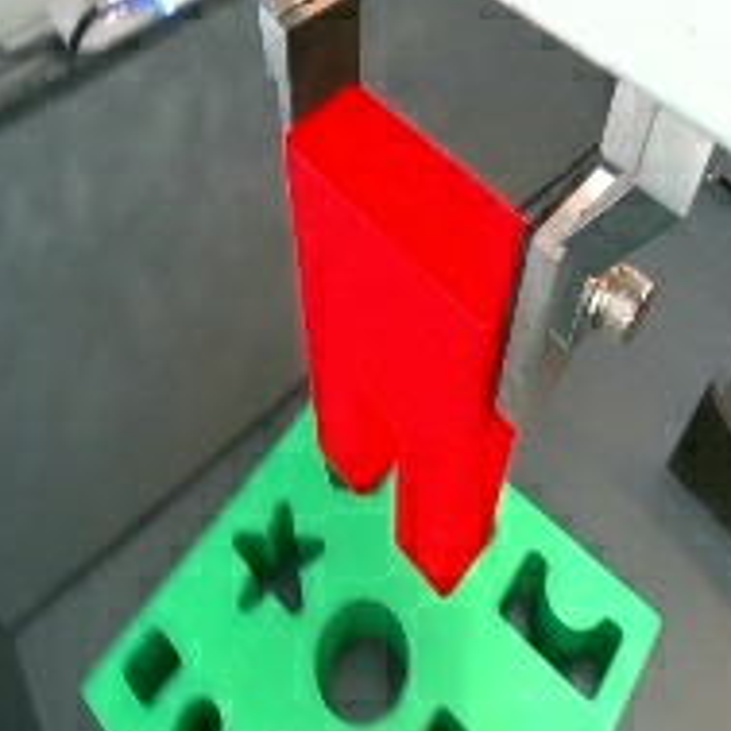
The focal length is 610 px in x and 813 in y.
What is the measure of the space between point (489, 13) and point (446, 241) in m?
0.45

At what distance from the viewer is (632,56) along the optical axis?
71 millimetres

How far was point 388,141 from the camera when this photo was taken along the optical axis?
0.15 metres

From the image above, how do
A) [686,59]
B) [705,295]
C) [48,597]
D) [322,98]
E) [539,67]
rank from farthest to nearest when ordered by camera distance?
[539,67] → [705,295] → [48,597] → [322,98] → [686,59]

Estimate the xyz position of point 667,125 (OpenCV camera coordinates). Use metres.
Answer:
(0.046, -0.027, 0.091)

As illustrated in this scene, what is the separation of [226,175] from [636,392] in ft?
1.08

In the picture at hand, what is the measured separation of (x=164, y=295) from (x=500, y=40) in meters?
0.33

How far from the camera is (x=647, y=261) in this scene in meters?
0.52

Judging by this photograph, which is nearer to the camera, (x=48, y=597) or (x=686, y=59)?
(x=686, y=59)

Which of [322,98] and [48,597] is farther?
[48,597]

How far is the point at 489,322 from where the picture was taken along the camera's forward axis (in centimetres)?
12.5

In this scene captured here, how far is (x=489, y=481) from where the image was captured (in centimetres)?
17.6

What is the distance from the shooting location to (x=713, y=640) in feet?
1.22

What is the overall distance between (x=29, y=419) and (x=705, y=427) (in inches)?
17.31

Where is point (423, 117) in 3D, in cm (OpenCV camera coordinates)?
(4.8, -15.2, 50.2)

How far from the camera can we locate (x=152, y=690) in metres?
0.36

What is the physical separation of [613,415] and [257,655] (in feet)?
0.95

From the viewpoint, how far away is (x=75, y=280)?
40.2 centimetres

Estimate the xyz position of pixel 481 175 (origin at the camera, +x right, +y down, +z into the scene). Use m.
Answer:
(0.101, -0.123, 0.529)

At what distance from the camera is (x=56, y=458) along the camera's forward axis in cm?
40.2

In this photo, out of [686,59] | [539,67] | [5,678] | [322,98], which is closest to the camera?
[686,59]

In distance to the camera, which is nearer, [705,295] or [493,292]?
[493,292]

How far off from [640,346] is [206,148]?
35.0cm
